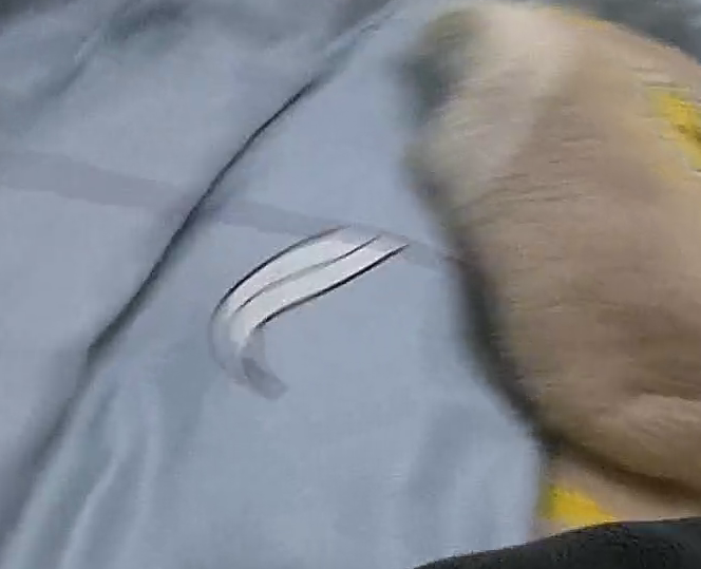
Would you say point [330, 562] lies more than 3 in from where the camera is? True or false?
true
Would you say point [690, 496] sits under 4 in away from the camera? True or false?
false
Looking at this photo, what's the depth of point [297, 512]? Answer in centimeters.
about 15.1 cm
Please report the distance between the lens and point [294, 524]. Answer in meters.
about 0.149 m
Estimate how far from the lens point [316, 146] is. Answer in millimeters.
about 238 mm
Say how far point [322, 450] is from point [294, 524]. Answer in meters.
about 0.022 m
